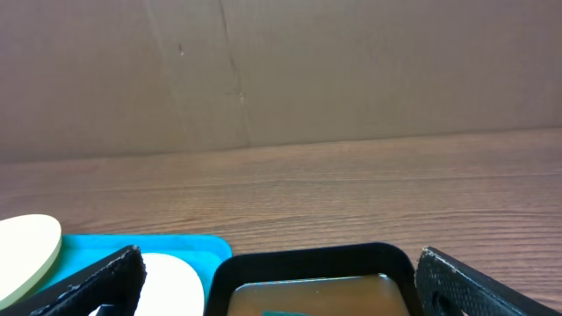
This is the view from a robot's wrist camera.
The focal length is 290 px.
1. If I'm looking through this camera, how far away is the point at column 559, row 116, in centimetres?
Approximately 54.6 cm
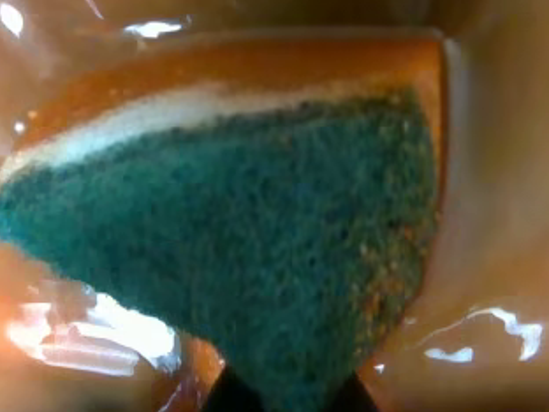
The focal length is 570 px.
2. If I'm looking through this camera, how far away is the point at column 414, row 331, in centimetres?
Approximately 10.7 cm
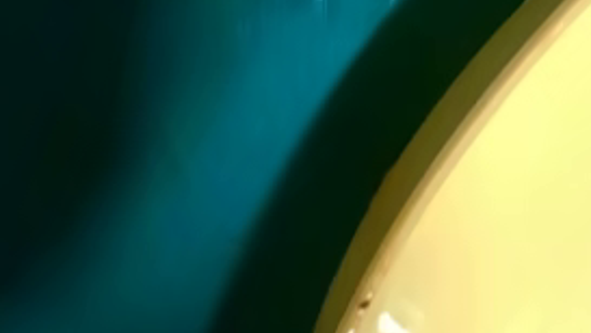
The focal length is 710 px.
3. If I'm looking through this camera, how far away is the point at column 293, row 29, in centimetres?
Approximately 8.2 cm
